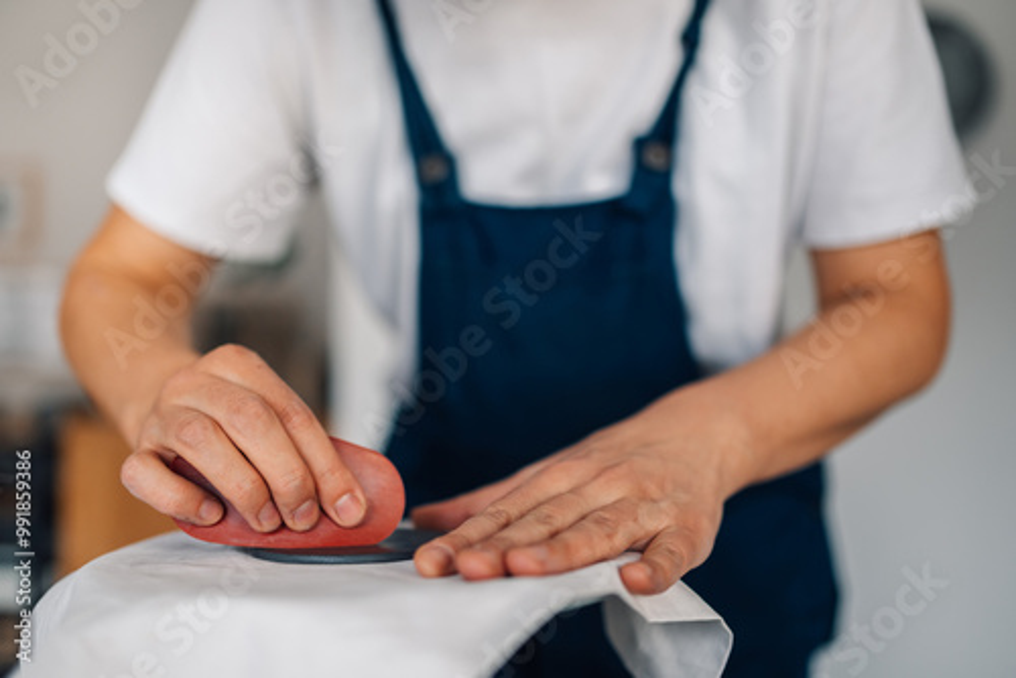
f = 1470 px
In the comparison between the reddish clay located at 326,528 and point 787,579, the closer to the camera is the reddish clay located at 326,528.
Ranking point 387,530 and point 846,317 by depth, the farther comes out as point 846,317.
The picture puts point 897,193 at a depth of 951 millimeters.
The reddish clay located at 326,528 and point 846,317 are 379 millimeters apart.
Taking depth into account, point 387,530 and point 897,193 are 423 millimeters apart.
